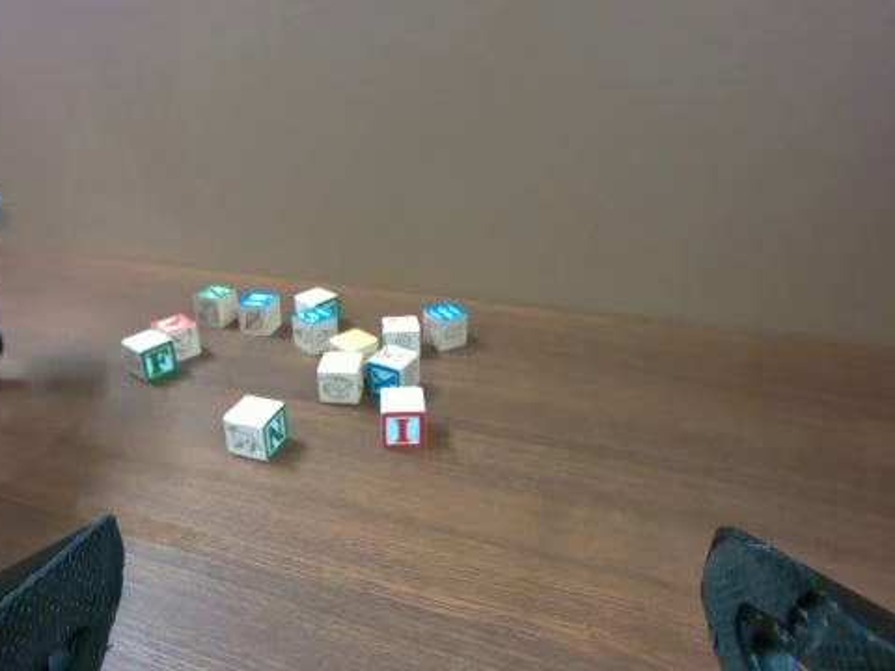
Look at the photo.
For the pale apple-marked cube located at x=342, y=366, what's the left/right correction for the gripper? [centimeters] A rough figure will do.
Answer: left 6
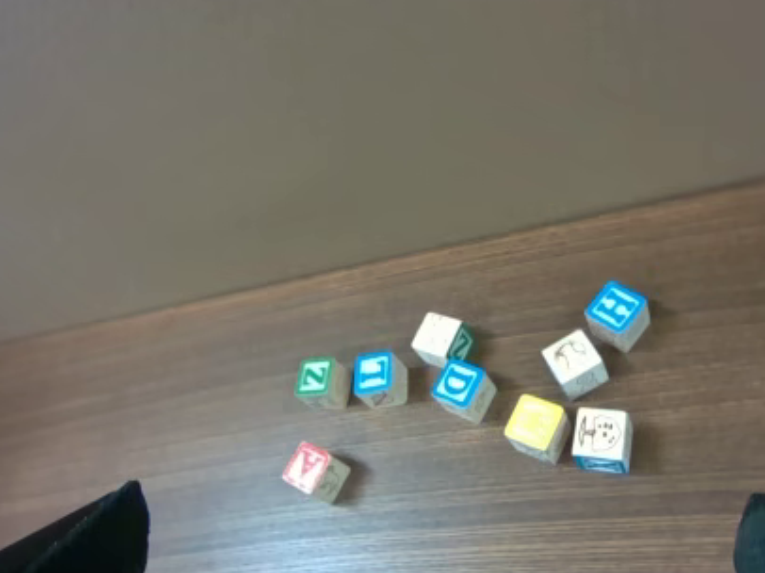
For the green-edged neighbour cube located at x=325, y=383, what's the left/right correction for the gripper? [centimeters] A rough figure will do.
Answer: left 9
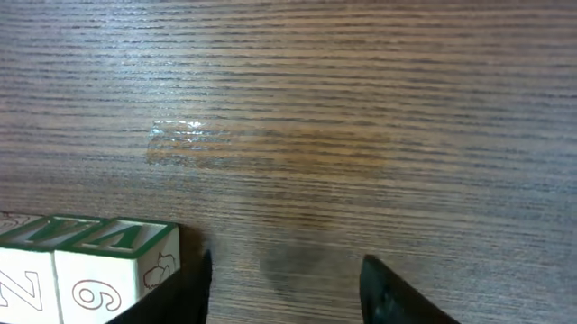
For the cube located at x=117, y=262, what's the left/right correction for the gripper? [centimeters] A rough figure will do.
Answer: left 5
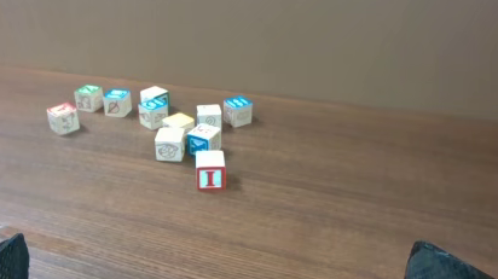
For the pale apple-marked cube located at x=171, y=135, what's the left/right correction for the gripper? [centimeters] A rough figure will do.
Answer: left 6
